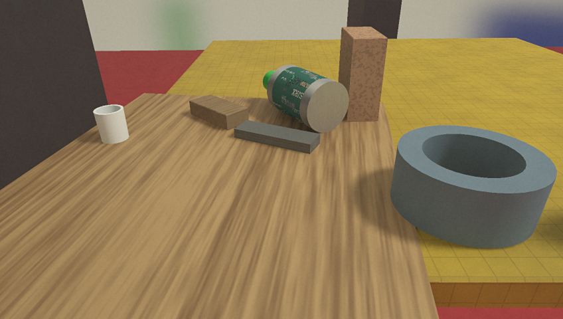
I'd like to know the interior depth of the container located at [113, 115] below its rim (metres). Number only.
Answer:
0.03
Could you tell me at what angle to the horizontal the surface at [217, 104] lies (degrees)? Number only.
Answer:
0
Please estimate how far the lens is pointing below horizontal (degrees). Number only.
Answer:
29
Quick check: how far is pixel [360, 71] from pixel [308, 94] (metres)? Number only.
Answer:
0.08
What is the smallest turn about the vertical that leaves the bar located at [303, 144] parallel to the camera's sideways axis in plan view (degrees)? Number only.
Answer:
27
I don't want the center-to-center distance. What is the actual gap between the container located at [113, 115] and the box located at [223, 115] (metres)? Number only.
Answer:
0.09
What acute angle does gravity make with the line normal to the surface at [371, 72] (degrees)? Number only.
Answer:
90
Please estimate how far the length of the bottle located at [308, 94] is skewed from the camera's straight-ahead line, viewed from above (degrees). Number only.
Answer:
32
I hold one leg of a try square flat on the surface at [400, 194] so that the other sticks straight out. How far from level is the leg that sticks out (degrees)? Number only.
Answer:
0
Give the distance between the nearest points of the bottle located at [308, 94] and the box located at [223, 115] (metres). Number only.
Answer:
0.04
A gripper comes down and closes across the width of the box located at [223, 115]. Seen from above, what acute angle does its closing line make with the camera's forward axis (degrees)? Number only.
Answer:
44
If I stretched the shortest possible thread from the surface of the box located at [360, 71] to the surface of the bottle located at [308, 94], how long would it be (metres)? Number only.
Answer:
0.01
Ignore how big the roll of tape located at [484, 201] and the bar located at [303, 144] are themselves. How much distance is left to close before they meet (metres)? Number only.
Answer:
0.10
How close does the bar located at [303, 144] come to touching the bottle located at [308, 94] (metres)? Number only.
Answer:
0.01
